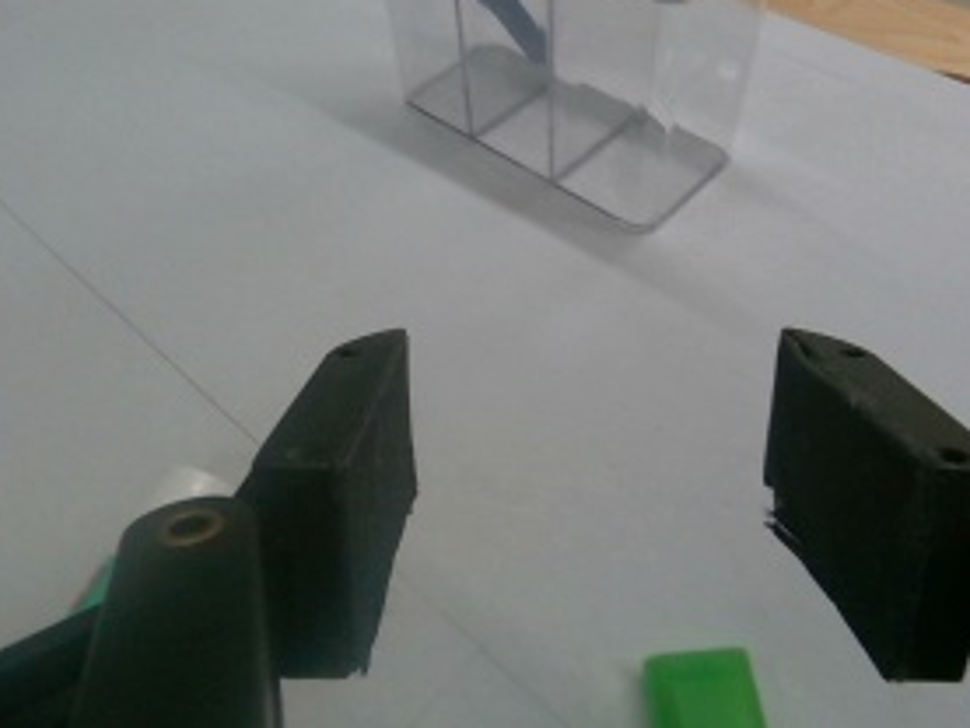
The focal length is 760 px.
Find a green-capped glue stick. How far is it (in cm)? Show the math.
Pixel: (702, 687)
Opposite edges: (653, 718), (758, 705)
Span in the image = sqrt((758 - 653)^2 + (718 - 705)^2) = 106 px
Real span: about 2.2 cm
Distance from the camera = focal length * real span / span in the image = 760 * 2.2 / 106 = 15.8 cm
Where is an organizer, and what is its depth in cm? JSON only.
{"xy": [572, 29], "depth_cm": 22.5}
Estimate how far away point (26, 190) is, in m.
0.293
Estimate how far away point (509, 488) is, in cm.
20.9
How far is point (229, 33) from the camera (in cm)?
35.7
